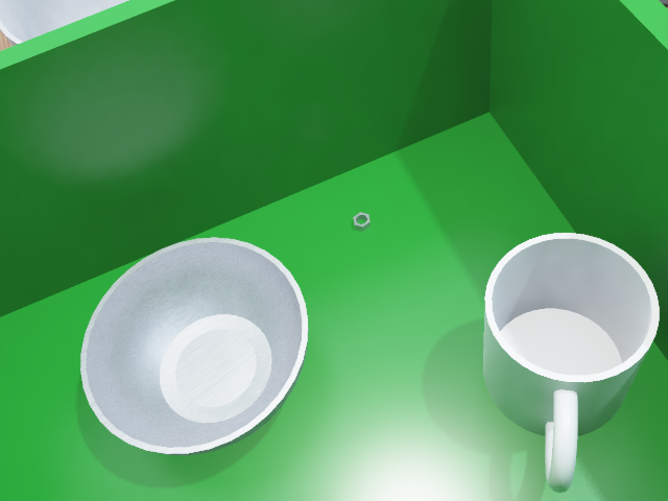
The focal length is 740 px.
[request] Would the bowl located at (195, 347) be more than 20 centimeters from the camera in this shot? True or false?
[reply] true
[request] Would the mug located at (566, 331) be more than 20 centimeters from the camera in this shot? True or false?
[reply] true
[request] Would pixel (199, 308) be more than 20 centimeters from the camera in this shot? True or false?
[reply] true
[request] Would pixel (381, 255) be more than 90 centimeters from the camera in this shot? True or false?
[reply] false
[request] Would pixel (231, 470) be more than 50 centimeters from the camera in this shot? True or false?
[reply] false
